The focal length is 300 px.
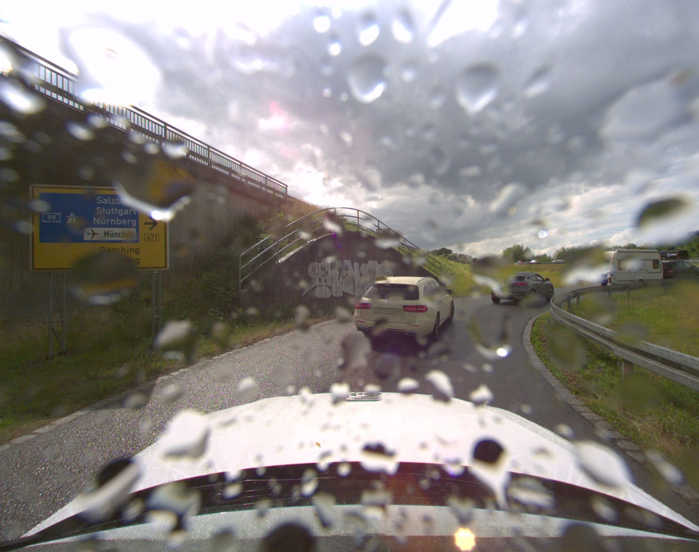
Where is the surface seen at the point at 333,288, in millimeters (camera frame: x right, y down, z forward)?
(-763, 586, 14326)

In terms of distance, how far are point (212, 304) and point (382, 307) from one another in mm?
6270

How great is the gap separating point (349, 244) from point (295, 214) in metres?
3.16

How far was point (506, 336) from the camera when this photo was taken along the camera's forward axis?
7483 millimetres

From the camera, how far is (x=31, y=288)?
14.1m

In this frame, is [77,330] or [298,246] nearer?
[77,330]

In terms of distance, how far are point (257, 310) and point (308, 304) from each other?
8.23ft

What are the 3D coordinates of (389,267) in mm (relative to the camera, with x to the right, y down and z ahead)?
(2344, -483, 17685)

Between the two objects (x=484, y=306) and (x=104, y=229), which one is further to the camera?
(x=484, y=306)

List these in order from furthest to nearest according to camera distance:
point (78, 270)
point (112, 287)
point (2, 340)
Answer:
point (112, 287), point (2, 340), point (78, 270)

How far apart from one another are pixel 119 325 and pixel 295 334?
4.71 metres

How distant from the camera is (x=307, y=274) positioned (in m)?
12.8

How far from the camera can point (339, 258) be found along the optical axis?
1474 centimetres

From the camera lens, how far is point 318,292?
13425 mm

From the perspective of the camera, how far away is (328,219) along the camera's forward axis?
15.4 m

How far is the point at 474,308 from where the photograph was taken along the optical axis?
12763 millimetres

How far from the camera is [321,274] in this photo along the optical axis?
13.7m

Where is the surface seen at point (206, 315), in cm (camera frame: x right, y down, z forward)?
(-444, 123, 949)

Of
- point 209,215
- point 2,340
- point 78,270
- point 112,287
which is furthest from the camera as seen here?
point 209,215

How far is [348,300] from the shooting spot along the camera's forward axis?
14.7 metres

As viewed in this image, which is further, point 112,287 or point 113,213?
point 112,287

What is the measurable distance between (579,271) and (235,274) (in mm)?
23100

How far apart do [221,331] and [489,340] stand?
6.75m
